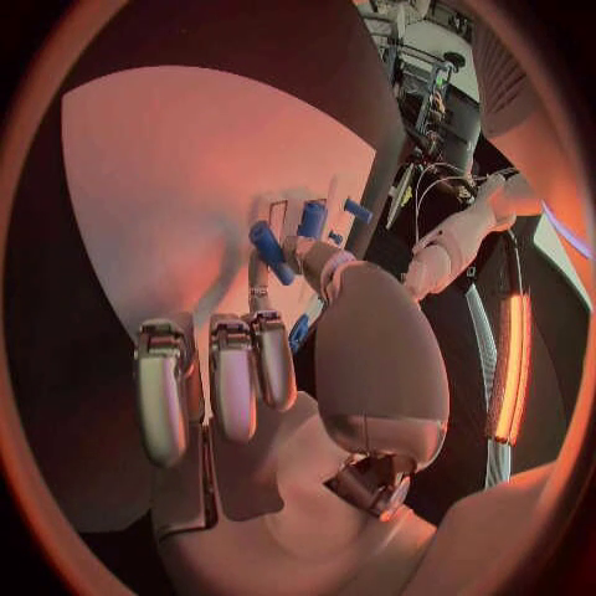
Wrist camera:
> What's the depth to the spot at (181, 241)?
About 8.4 centimetres
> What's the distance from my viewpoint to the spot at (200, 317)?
About 12.3 centimetres
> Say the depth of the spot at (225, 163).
About 8.2 centimetres
